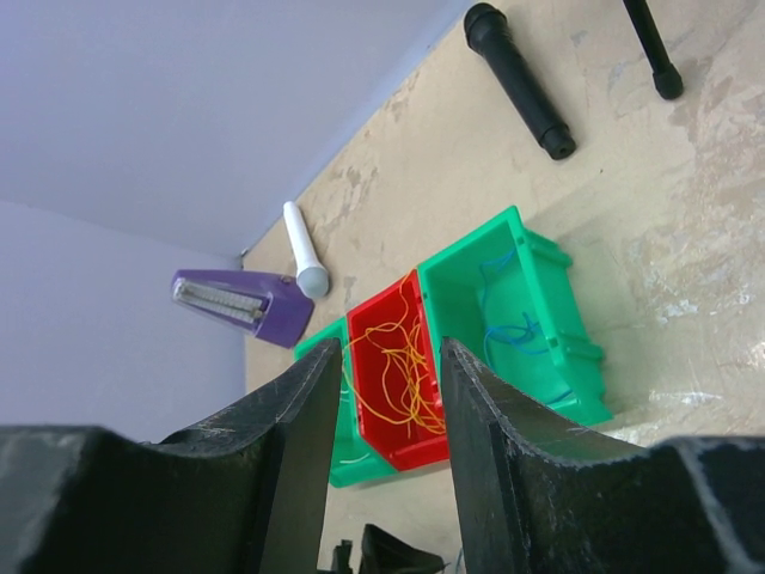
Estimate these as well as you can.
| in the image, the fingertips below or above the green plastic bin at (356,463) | above |
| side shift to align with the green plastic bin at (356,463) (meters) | left by 0.039 |
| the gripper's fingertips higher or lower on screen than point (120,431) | higher |
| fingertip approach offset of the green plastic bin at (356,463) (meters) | 0.111 |
